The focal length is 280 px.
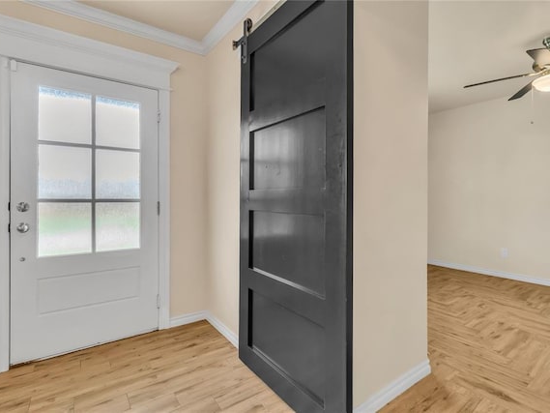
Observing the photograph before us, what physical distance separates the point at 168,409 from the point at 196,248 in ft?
4.46

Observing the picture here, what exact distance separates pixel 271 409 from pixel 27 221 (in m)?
2.04

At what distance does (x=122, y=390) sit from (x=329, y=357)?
4.35 feet

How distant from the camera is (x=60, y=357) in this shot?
2145 mm

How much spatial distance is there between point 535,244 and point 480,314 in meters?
1.89

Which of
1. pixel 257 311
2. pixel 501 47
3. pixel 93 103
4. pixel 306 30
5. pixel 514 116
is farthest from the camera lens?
pixel 514 116

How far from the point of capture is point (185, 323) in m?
2.65

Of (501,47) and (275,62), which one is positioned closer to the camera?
(275,62)

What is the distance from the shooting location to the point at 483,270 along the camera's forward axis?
4226 mm

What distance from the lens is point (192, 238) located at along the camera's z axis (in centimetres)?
271

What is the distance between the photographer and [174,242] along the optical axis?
2.61 m

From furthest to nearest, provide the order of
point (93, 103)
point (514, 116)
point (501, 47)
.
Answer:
point (514, 116) > point (501, 47) > point (93, 103)

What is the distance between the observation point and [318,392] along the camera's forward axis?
1428 millimetres

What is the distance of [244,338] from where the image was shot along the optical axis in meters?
1.99

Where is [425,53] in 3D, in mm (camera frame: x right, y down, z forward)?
(931, -942, 1709)

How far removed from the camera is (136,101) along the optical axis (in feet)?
7.95

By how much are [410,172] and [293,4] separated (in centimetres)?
114

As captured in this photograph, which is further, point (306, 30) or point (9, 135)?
point (9, 135)

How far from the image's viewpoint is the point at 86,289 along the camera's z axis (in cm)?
225

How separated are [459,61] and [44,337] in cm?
453

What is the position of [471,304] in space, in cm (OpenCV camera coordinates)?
(215, 107, 301)

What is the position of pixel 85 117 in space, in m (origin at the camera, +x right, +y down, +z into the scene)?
(-1.45, -0.68, 2.24)
